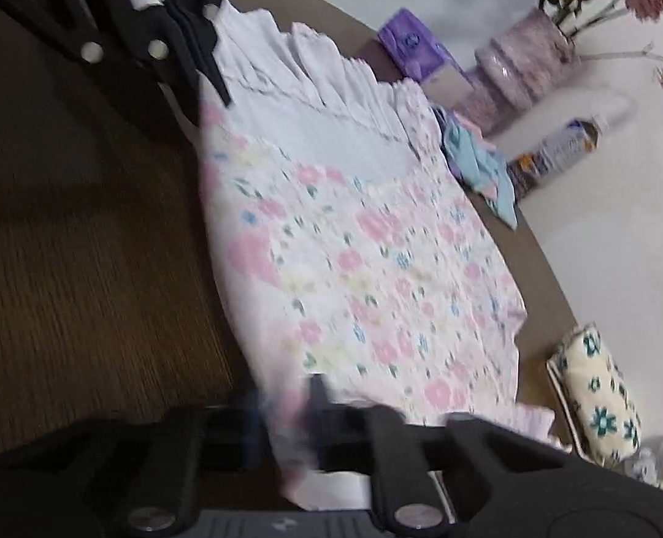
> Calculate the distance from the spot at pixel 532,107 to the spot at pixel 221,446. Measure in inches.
32.1 in
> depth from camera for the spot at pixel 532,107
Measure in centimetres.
72.9 cm
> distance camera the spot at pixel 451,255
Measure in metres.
0.377 m
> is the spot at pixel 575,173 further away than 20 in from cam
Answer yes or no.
yes
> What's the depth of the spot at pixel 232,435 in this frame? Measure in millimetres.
91 mm
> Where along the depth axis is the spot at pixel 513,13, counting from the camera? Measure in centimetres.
73.4 cm
